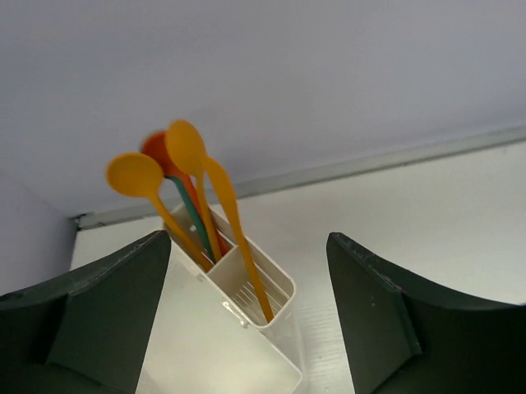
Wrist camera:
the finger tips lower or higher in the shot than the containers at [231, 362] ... higher
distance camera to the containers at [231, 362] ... 0.339 m
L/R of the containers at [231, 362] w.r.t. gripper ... left
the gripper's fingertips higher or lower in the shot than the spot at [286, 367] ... higher
